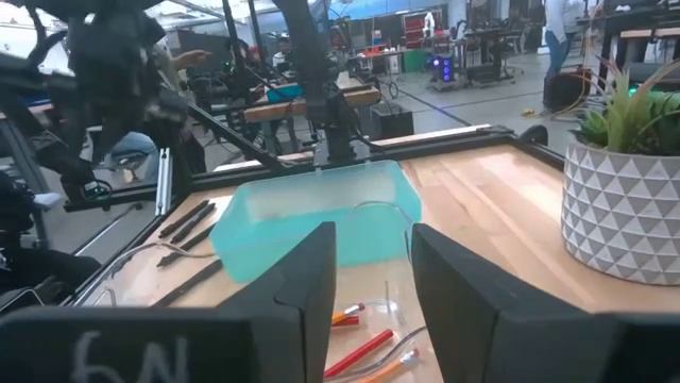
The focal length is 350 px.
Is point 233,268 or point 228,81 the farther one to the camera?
point 228,81

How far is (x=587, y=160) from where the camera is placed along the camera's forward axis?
327 millimetres

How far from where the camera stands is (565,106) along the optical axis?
3576 mm

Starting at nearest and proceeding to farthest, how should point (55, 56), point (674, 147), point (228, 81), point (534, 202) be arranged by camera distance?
point (674, 147)
point (55, 56)
point (534, 202)
point (228, 81)

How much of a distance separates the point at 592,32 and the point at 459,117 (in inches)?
58.91

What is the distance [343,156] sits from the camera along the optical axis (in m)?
0.74

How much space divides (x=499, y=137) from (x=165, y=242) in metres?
0.70

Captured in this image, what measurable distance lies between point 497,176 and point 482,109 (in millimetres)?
3415

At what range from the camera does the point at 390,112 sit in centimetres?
255.9

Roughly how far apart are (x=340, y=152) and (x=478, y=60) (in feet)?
14.78

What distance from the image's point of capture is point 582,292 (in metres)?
0.33

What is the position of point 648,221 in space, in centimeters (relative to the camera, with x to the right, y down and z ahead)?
(27.2, 2.7, 29.9)

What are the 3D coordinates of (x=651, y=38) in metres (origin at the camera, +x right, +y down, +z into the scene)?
(2.598, -1.261, 2.840)

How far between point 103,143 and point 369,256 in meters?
0.32

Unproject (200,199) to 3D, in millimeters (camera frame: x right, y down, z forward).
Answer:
(-295, 18, 727)

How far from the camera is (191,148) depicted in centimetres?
77.7

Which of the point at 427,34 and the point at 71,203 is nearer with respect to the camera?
the point at 71,203

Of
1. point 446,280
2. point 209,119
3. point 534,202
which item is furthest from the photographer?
point 209,119

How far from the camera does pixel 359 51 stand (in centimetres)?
442.3

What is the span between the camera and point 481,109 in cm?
368.0

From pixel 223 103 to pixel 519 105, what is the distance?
309.1 cm

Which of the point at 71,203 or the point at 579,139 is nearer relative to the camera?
the point at 579,139

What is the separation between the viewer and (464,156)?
0.73 meters
